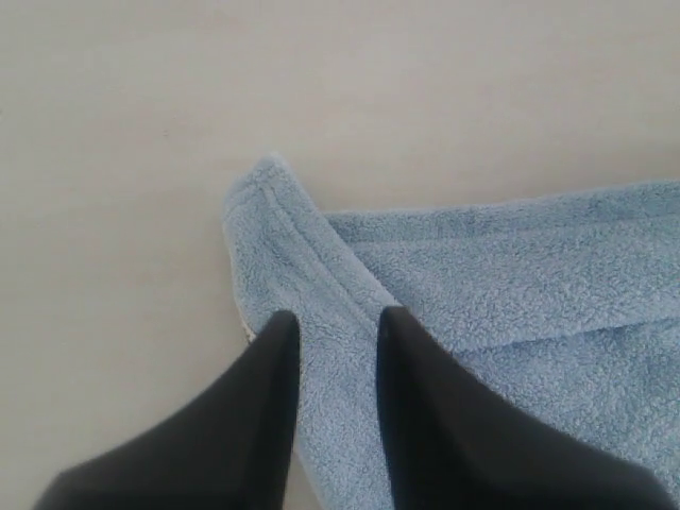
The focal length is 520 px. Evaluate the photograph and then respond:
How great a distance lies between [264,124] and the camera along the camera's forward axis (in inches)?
14.11

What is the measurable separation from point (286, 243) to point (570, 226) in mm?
157

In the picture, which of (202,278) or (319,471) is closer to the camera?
(319,471)

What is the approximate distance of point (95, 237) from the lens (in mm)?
333

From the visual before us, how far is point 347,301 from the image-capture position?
0.894ft

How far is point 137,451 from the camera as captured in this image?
62 millimetres

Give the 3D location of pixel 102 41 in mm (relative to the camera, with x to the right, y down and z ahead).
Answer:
(-185, -149, 415)

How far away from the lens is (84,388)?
290mm

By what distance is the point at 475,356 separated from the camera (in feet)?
0.872

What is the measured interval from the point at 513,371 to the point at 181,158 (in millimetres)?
244

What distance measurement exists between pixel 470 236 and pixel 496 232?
15 millimetres

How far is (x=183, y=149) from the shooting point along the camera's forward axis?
35.6 centimetres

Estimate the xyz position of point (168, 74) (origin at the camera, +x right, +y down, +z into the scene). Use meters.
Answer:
(-0.126, -0.116, 0.390)

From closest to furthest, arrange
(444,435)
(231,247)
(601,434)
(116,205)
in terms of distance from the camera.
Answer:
(444,435) → (601,434) → (231,247) → (116,205)

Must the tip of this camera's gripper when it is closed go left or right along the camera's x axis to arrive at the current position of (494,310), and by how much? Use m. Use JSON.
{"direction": "right", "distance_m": 0.078}

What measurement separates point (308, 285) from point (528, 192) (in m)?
0.144

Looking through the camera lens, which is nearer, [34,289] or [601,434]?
[601,434]

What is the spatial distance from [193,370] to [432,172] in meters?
0.183

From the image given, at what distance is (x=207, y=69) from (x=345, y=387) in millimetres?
254

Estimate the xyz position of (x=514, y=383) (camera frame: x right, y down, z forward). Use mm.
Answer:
(87, 75, 260)

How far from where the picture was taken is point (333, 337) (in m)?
0.270

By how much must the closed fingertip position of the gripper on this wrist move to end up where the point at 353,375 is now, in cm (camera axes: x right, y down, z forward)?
(0.6, 4.2, 14.8)

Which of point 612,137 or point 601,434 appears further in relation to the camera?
point 612,137

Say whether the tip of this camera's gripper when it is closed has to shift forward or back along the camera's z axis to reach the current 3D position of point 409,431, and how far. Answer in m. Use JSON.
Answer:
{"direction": "back", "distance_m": 0.033}

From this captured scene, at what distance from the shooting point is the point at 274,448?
7.8cm

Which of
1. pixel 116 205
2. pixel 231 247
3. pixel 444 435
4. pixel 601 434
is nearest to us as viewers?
pixel 444 435

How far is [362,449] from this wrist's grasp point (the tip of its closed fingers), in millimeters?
153
